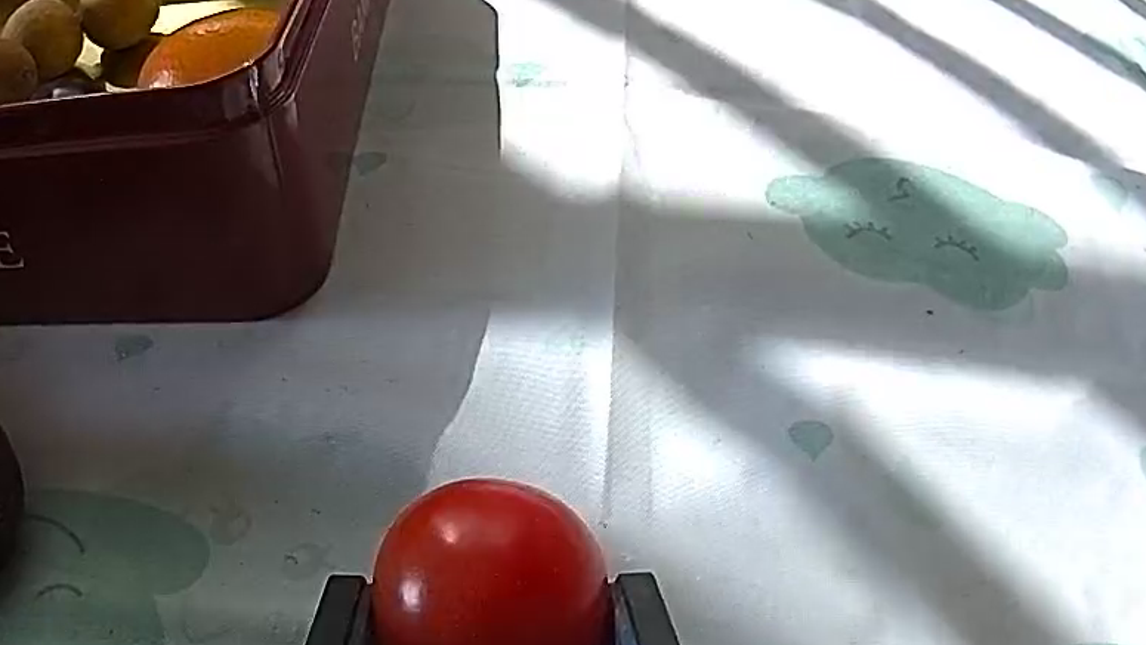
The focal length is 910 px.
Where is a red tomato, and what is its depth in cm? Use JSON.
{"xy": [487, 593], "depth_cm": 10.3}
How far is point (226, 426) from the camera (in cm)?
15.2
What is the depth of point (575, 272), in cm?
17.4
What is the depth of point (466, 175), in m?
0.193
